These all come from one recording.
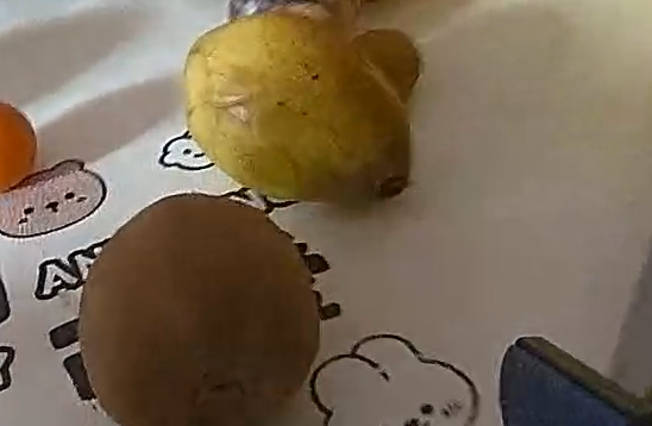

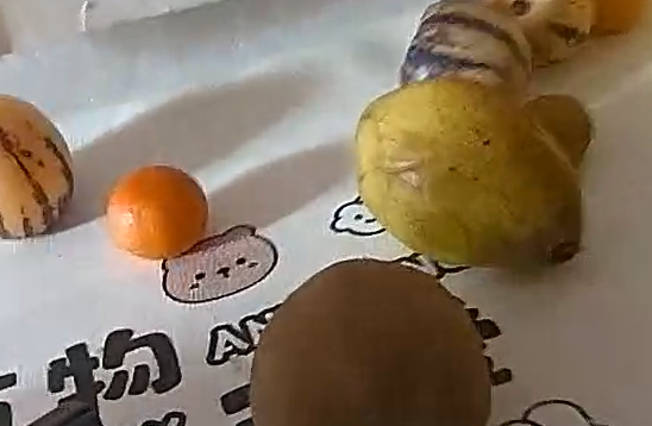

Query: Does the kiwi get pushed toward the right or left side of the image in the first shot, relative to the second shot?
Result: left
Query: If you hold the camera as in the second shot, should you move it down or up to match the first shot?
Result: down
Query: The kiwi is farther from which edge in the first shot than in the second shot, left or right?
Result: right
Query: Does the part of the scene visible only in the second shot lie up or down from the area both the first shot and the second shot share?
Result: up
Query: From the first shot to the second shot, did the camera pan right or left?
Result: left
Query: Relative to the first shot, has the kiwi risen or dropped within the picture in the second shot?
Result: dropped
